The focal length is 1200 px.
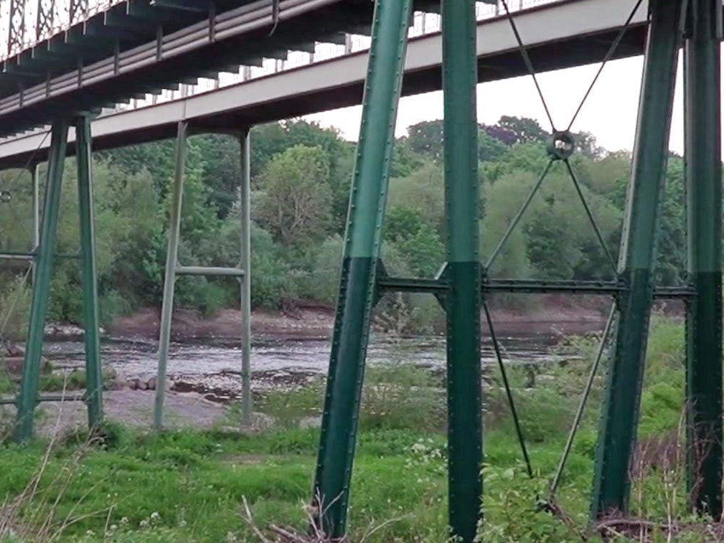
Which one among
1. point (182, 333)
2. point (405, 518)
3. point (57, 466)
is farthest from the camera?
point (182, 333)

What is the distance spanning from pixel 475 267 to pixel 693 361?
203 centimetres

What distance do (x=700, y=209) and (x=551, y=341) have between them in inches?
881

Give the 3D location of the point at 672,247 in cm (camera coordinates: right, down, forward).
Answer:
(800, -63, 3207)

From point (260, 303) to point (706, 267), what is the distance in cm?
3454

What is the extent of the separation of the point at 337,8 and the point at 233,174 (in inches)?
1642

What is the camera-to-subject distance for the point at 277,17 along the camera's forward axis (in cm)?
1065

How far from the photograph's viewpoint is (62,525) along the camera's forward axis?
17.2 ft

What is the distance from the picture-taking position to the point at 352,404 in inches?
284

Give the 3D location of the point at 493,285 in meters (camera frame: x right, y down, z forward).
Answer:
(0.80, 0.09, 7.55)

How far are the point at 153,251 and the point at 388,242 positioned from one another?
16466 mm

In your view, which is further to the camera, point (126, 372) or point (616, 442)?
point (126, 372)

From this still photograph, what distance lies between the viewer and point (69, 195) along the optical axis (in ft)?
118

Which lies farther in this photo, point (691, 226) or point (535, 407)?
point (535, 407)

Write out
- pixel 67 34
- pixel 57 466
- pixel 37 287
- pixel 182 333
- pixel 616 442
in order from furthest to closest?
1. pixel 182 333
2. pixel 37 287
3. pixel 67 34
4. pixel 57 466
5. pixel 616 442

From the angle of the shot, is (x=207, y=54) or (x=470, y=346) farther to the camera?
(x=207, y=54)

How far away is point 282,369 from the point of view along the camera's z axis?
100 feet

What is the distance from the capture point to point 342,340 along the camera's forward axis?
722 cm

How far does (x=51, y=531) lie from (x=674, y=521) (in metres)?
2.82

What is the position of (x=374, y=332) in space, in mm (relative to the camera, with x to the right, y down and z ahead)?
(221, 1159, 23067)

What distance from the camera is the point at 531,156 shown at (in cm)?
3219

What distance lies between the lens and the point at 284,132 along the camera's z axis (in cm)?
5528

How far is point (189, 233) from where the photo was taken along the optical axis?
40042 millimetres
